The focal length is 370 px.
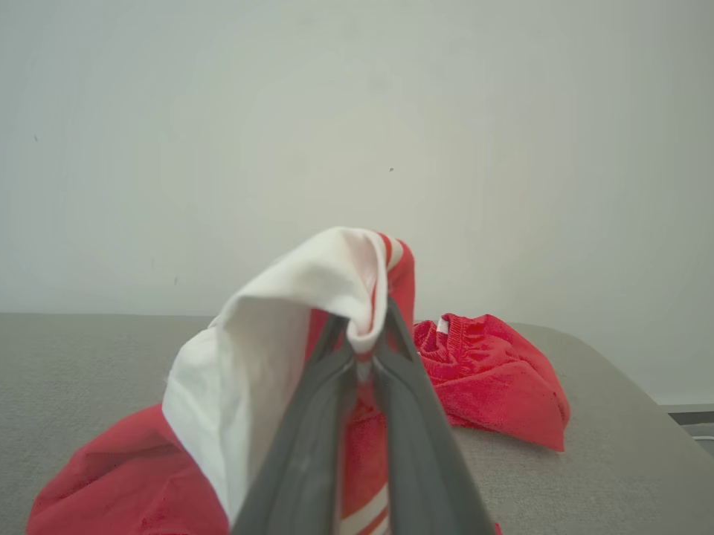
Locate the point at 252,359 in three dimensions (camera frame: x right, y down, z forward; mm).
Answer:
(-25, 22, 89)

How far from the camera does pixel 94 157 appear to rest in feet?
1.875

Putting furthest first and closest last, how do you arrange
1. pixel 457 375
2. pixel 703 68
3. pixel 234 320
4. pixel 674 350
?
pixel 674 350 → pixel 703 68 → pixel 457 375 → pixel 234 320

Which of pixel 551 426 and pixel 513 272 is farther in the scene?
pixel 513 272

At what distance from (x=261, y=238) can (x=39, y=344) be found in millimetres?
308

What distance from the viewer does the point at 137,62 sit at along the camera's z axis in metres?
0.530

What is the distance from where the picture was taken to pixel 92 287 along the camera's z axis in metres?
0.637

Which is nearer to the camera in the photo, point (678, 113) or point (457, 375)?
point (457, 375)

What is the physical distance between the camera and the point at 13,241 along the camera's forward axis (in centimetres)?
61.4

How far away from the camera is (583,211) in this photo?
1.862ft

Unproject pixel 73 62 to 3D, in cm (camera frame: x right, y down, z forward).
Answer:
(-41.2, -29.9, 53.0)

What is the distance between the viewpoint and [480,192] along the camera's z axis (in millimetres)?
568

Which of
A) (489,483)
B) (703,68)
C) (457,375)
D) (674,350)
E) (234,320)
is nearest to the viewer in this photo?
(234,320)

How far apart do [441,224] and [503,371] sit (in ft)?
1.090

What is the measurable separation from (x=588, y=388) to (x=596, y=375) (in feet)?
0.122

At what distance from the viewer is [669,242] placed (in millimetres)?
575

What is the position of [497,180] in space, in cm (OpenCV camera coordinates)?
(21.9, -13.6, 56.0)

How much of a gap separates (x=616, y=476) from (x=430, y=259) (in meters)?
0.390

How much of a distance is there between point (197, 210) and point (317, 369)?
58.3cm

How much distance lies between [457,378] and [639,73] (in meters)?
0.537

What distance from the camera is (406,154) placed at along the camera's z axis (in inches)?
21.88

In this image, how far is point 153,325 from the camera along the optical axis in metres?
0.479

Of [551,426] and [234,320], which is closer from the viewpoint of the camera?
[234,320]
